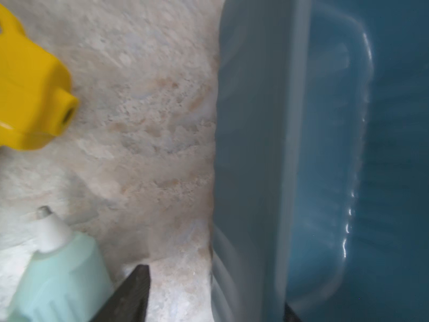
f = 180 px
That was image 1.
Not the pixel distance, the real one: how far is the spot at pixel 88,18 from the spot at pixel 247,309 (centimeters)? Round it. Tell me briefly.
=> 14 centimeters
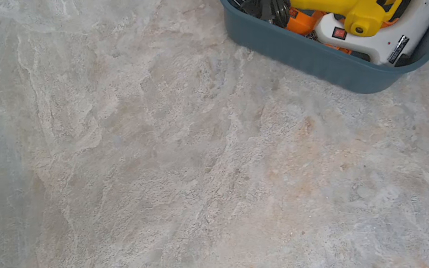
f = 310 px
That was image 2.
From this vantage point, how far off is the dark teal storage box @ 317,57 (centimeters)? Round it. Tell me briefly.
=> 38 centimeters, roughly.
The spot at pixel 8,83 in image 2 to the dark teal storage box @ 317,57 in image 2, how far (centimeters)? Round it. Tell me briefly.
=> Best guess: 41 centimeters.
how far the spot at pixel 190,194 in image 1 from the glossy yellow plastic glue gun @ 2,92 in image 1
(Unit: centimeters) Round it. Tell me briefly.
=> That's roughly 9 centimeters.
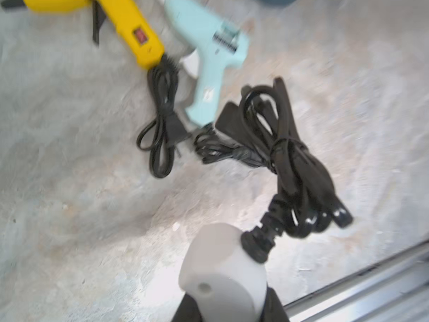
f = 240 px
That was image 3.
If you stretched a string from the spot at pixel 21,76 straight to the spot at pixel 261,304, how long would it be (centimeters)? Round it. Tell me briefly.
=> I'd say 30 centimeters.
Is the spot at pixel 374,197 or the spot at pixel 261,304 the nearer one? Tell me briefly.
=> The spot at pixel 261,304 is nearer the lens.
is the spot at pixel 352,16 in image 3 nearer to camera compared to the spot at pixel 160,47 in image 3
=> no
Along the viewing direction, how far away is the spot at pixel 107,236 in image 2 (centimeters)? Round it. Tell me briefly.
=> 34 centimeters, roughly.
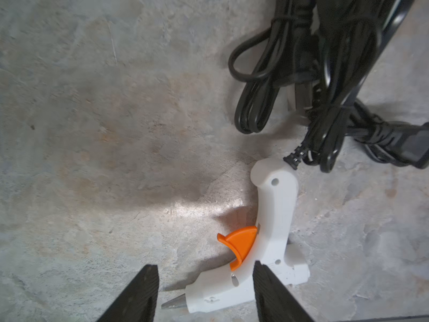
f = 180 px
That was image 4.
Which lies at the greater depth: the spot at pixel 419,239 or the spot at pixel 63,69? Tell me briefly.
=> I think the spot at pixel 419,239.
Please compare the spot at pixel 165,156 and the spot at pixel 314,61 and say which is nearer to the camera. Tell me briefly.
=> The spot at pixel 314,61 is nearer the lens.
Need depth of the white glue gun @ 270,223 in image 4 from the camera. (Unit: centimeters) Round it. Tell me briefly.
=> Looks like 13 centimeters.
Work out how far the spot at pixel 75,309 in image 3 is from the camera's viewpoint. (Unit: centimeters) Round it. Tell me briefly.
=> About 25 centimeters.
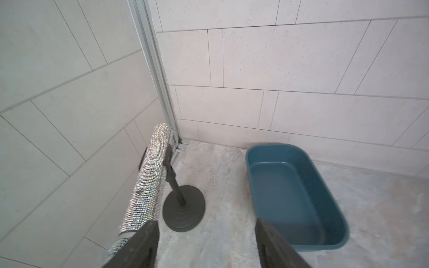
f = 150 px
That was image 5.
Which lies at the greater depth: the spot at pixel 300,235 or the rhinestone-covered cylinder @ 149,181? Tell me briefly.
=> The spot at pixel 300,235 lies farther out.
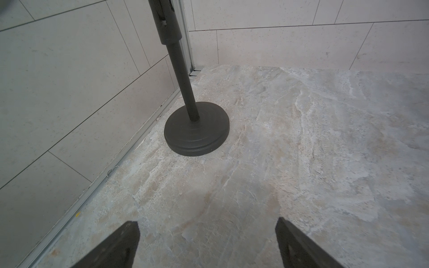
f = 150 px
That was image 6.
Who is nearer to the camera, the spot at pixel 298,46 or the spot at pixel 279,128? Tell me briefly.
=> Closer: the spot at pixel 279,128
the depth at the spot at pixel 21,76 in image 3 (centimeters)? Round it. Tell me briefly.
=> Maybe 25 centimeters.
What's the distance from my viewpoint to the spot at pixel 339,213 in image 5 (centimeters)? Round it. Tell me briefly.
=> Somewhere near 29 centimeters.
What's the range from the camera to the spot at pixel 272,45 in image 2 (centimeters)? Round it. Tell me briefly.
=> That's 40 centimeters.
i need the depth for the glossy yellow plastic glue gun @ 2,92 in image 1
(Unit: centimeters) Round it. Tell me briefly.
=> The camera is 6 centimeters from the glossy yellow plastic glue gun @ 2,92 in image 1.
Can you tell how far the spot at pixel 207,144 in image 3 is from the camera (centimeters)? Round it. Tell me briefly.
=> 27 centimeters.
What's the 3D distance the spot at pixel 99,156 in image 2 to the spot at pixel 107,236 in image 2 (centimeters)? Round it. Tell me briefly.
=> It comes to 9 centimeters.
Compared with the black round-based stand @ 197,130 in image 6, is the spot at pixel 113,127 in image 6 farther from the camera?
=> yes
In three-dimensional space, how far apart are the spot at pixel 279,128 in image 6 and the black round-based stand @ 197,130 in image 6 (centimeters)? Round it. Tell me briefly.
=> Around 13 centimeters, point to point.
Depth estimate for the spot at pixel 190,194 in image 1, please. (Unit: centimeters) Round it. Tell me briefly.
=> About 11 centimeters from the camera.
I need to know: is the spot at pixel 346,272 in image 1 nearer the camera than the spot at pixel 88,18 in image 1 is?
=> no
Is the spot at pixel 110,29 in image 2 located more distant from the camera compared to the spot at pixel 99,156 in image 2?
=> yes
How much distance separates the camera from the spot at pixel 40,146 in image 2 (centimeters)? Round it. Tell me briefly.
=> Roughly 38 centimeters.
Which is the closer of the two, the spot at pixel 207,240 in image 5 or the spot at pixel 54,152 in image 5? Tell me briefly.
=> The spot at pixel 54,152 in image 5, I think.
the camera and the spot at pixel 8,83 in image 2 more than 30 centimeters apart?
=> yes
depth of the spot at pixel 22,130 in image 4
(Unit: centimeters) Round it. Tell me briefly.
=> 12 centimeters, roughly.
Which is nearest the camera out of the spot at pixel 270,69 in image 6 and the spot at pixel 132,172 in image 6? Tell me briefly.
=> The closer one is the spot at pixel 132,172 in image 6.
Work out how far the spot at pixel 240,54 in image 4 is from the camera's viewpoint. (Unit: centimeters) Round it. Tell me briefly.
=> It's 12 centimeters away.
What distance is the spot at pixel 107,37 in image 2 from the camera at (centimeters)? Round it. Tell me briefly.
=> Somewhere near 44 centimeters.
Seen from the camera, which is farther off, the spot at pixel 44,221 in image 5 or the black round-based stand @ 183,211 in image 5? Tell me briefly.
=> That's the black round-based stand @ 183,211 in image 5.
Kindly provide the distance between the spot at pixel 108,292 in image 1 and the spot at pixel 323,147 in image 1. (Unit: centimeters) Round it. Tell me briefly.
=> Best guess: 17 centimeters.
